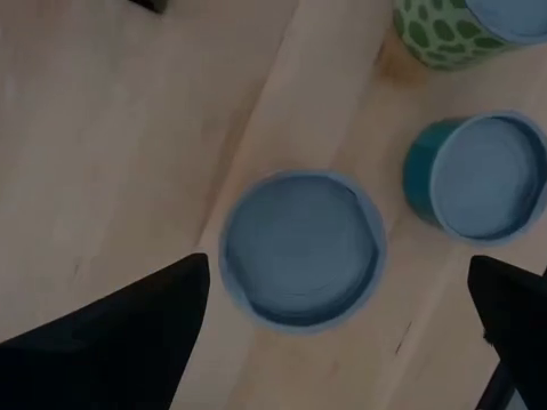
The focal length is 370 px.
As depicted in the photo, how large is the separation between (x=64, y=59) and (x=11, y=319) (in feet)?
0.428

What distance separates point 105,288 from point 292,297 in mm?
105

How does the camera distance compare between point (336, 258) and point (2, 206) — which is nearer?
point (336, 258)

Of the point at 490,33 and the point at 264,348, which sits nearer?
the point at 490,33

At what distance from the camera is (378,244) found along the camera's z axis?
0.144 m

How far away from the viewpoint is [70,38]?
0.178 meters

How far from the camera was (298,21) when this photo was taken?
0.181 meters

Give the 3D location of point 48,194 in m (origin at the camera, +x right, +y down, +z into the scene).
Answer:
(-0.107, -0.005, 0.189)

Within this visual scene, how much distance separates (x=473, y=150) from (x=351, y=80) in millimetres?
70

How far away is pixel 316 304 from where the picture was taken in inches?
5.98

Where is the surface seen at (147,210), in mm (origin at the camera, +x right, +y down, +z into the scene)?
(-62, 3, 193)

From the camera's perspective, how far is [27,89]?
0.592 ft

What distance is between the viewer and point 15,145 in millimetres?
184

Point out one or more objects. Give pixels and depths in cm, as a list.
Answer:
- blue-grey-topped can (303, 247): 14.8 cm

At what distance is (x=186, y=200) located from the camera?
0.193 meters

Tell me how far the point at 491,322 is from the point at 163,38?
0.177 m

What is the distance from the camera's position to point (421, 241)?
8.07 inches

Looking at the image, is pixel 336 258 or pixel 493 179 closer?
pixel 336 258
